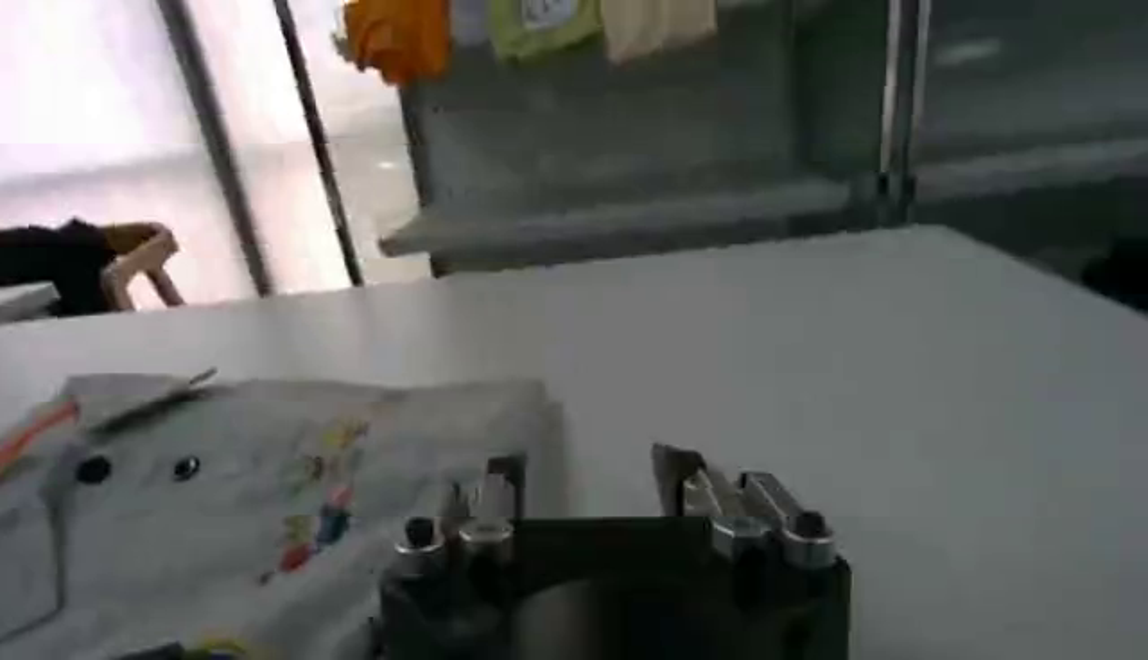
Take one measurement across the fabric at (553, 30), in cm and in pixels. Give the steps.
Actual size ≈ 18.9 cm
Edge pixels: (490, 30), (600, 30)
Size in pixels = 600 - 490 = 110 px
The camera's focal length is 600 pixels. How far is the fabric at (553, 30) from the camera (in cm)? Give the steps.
Distance from the camera = focal length · actual size / size in pixels = 600 · 18.9 / 110 = 103.1 cm
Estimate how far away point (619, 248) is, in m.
1.481
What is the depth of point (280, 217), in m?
1.830
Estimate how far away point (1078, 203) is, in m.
1.382
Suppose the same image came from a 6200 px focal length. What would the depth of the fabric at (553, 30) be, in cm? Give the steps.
Distance from the camera = focal length · actual size / size in pixels = 6200 · 18.9 / 110 = 1065.3 cm
